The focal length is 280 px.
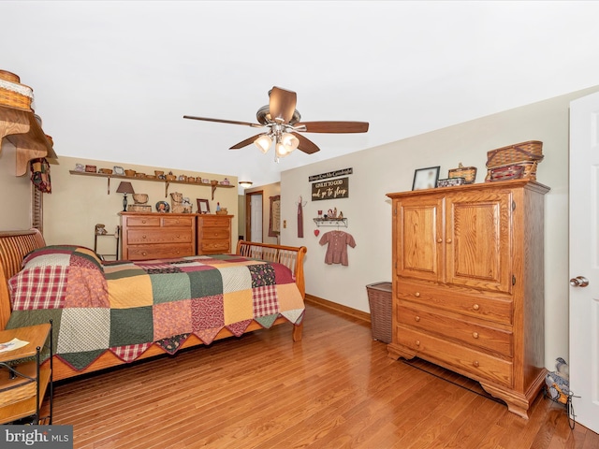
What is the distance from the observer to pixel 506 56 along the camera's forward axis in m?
1.93

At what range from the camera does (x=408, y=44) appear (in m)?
1.82

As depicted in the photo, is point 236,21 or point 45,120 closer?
point 236,21

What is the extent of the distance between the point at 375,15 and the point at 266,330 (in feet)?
10.5

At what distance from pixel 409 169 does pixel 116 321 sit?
3.26 metres

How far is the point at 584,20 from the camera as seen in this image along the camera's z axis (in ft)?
5.22

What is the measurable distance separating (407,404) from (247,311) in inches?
60.6

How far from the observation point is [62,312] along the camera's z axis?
1908 millimetres

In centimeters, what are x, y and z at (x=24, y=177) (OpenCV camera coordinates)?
(-278, -48, 280)

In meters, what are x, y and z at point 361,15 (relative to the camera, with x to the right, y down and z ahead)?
(0.36, -1.19, 1.58)

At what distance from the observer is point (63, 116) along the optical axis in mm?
3143

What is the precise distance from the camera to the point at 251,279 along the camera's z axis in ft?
9.12

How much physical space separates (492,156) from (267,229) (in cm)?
528

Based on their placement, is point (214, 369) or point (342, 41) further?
point (214, 369)

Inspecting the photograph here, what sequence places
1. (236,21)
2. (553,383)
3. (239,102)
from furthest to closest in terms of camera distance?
1. (239,102)
2. (553,383)
3. (236,21)

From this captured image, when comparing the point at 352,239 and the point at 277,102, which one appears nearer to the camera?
the point at 277,102

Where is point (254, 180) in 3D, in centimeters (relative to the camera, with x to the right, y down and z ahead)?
(-105, -103, 639)

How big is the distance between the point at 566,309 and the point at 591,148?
1253 mm

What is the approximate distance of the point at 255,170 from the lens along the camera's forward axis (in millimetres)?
5637

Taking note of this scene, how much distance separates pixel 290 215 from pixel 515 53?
12.5 ft

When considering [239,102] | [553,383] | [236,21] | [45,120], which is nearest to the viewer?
[236,21]

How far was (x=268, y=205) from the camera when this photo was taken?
6.90m

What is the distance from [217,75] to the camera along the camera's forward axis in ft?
7.36
